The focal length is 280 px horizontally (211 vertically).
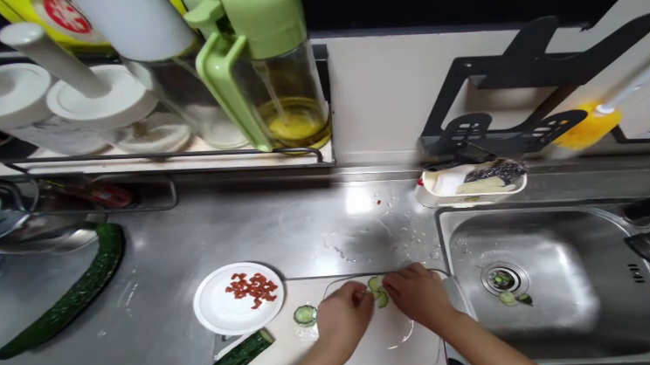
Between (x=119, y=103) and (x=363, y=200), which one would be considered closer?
(x=119, y=103)

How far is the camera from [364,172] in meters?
0.558

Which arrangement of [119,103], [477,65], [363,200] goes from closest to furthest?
1. [119,103]
2. [477,65]
3. [363,200]

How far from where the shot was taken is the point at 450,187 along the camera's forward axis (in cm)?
49.3

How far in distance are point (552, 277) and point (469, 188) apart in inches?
16.23

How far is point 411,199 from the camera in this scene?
546 mm

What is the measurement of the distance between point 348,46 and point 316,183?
33.2cm

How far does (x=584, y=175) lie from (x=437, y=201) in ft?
1.063

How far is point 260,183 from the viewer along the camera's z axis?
600 mm

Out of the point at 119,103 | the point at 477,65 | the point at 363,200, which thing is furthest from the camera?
the point at 363,200

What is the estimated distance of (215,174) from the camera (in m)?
0.628

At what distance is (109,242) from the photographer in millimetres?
542

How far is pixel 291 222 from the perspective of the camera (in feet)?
1.790

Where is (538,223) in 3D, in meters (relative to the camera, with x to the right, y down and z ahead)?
(0.519, 0.132, 0.614)

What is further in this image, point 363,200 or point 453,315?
point 363,200

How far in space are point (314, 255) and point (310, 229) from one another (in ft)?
0.218

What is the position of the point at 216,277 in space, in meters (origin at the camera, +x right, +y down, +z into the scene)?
(-0.186, 0.221, 0.475)

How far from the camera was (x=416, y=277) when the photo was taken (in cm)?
37.1

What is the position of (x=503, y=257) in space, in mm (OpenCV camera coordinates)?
(448, 249, 627)

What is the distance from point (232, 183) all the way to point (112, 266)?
0.292m

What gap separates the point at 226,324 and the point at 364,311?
225 millimetres

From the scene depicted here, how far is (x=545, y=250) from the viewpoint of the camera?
60.3 cm
